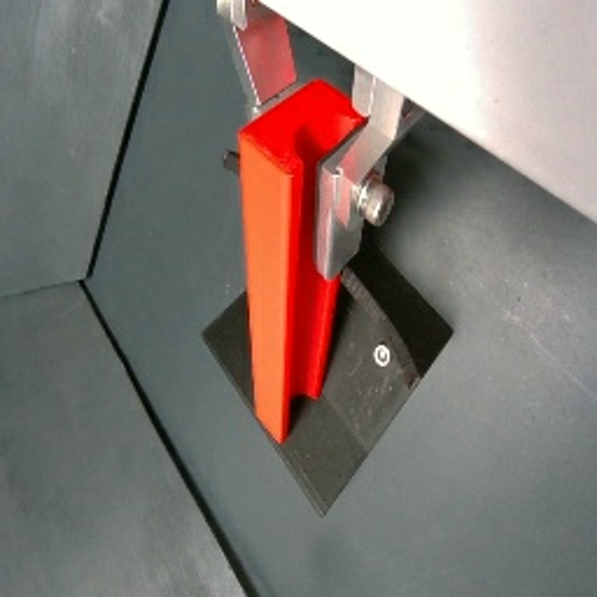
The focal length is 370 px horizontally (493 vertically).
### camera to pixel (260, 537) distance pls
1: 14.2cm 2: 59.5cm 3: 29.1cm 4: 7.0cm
3

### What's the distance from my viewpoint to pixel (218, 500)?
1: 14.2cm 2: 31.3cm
2

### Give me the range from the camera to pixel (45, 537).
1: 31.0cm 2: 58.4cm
1

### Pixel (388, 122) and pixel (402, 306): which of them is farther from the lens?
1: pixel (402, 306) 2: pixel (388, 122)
1

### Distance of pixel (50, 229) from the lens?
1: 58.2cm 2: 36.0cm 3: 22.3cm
2

